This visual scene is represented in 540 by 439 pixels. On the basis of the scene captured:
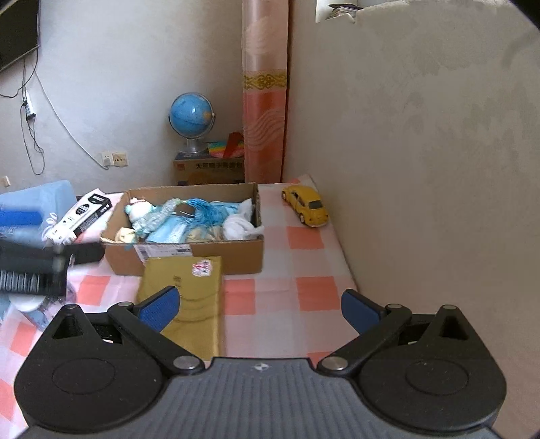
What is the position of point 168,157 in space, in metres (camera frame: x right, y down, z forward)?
(-0.513, -0.404, 1.268)

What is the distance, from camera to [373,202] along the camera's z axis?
28.9cm

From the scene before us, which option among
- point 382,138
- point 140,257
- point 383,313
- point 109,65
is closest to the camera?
point 383,313

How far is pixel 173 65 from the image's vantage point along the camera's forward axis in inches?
37.74

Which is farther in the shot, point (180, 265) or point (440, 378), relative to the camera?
point (180, 265)

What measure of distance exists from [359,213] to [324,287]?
11.2cm

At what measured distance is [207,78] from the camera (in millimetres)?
1029

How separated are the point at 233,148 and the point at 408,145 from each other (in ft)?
3.219

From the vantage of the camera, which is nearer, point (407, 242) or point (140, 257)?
point (407, 242)

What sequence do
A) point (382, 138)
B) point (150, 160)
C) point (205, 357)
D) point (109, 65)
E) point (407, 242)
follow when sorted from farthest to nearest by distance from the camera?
point (150, 160)
point (109, 65)
point (382, 138)
point (407, 242)
point (205, 357)

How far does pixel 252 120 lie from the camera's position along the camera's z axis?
793mm

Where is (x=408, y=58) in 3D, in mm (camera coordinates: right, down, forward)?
(143, -169, 170)

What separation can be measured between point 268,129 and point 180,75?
0.599 m

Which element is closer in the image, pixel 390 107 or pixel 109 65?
pixel 390 107

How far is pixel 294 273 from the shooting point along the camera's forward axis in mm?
347

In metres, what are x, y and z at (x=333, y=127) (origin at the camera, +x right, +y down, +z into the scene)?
(0.125, -0.184, 0.405)

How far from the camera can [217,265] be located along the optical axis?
0.279 metres

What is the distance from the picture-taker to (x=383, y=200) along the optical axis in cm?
26.5

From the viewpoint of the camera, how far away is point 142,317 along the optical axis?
8.9 centimetres

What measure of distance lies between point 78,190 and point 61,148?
322mm

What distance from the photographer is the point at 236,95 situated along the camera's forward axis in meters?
1.099

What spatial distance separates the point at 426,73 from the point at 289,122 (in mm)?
663

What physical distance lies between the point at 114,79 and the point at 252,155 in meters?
0.877
